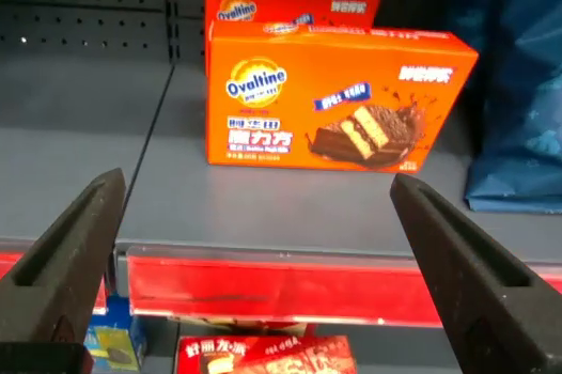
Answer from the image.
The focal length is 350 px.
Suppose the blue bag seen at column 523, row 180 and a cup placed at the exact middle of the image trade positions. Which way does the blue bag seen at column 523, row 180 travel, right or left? left
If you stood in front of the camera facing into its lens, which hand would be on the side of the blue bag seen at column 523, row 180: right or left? left
